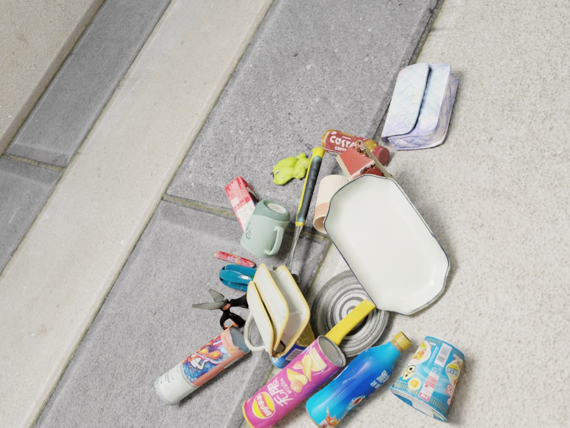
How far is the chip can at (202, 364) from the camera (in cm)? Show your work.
Edge pixels: (159, 397), (243, 336)
Physical span across the line of sight ≈ 22.4 cm
Span in pixels = √((243 - 159)² + (397 - 336)²) = 104 px
Focal length ≈ 540 px
Distance = focal length × physical span / span in pixels = 540 × 22.4 / 104 = 116.3 cm
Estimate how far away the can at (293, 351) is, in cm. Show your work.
Edge pixels: (274, 365), (312, 330)
Physical span across the line of sight ≈ 10.3 cm
Span in pixels = √((312 - 274)² + (365 - 330)²) = 52 px
Distance = focal length × physical span / span in pixels = 540 × 10.3 / 52 = 107.0 cm
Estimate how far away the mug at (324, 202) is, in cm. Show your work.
Edge pixels: (342, 175), (318, 231)
Physical span across the line of sight ≈ 13.4 cm
Span in pixels = √((342 - 318)² + (231 - 175)²) = 61 px
Distance = focal length × physical span / span in pixels = 540 × 13.4 / 61 = 118.6 cm
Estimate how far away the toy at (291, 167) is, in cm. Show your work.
Edge pixels: (272, 174), (310, 162)
Physical span across the line of sight ≈ 9.7 cm
Span in pixels = √((310 - 272)² + (174 - 162)²) = 40 px
Distance = focal length × physical span / span in pixels = 540 × 9.7 / 40 = 130.9 cm
